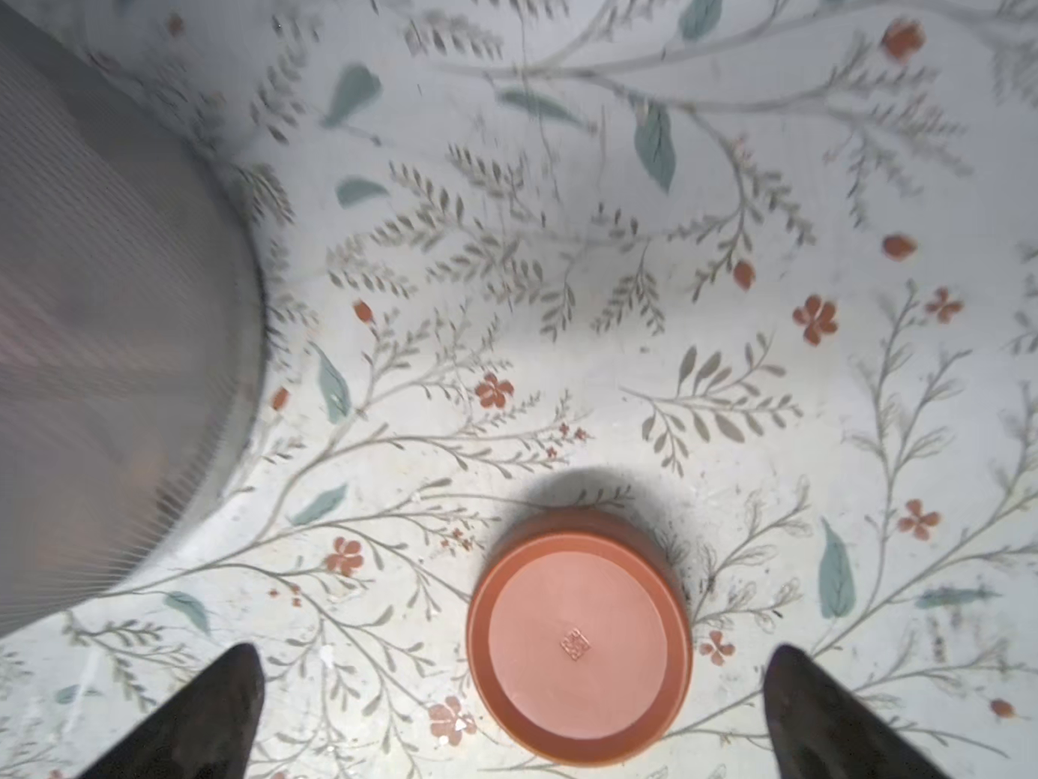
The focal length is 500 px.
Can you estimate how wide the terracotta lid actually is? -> roughly 0.080 m
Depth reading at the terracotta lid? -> roughly 0.187 m
